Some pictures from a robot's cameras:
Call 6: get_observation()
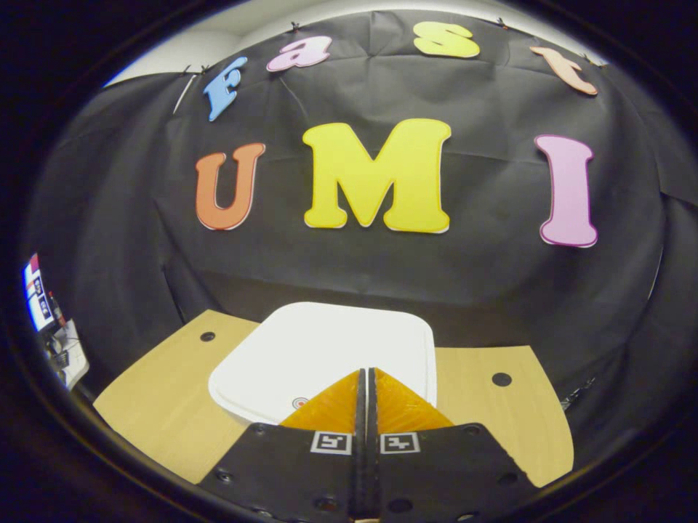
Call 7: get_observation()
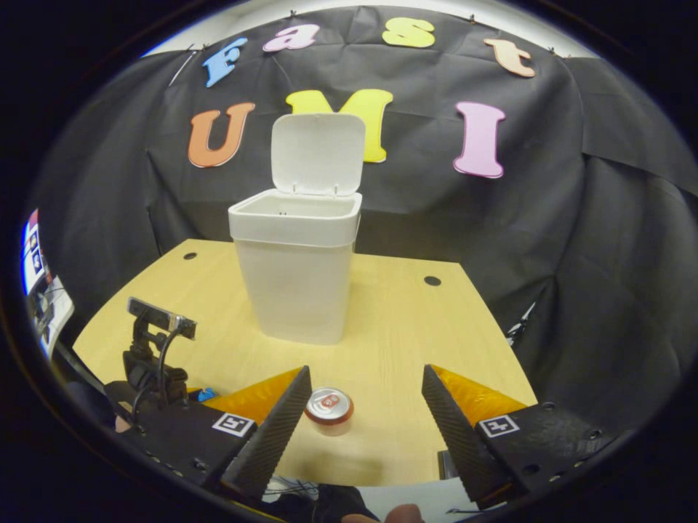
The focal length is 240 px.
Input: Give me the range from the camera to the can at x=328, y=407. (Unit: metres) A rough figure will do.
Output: ~0.23 metres
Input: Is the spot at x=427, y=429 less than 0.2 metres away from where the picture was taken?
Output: no
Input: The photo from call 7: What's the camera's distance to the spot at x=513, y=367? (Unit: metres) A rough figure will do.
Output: ~0.36 metres
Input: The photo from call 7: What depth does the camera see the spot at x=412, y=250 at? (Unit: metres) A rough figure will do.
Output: ~0.78 metres
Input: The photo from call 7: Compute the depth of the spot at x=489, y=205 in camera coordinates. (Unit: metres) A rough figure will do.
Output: ~0.64 metres
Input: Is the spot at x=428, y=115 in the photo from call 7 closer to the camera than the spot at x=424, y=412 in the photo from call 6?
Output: no
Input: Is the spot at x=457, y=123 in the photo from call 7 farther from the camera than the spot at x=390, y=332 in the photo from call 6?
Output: yes
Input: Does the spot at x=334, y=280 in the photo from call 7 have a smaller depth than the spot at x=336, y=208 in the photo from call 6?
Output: yes
